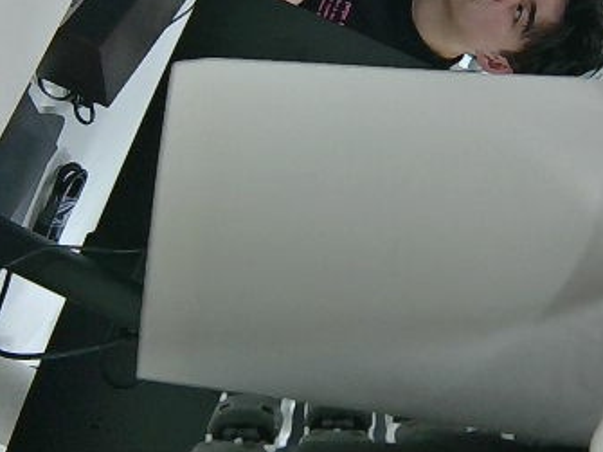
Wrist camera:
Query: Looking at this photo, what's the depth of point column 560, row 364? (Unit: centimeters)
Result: Close to 11.9 centimeters.
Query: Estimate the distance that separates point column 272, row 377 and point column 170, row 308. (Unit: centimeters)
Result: Approximately 1.9 centimeters.
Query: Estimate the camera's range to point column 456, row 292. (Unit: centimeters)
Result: Somewhere near 11.9 centimeters.
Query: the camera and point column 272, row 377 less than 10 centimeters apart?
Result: No.
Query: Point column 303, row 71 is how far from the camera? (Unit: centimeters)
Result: Roughly 13.2 centimeters from the viewpoint.
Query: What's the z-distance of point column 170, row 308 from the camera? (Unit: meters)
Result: Roughly 0.130 meters.
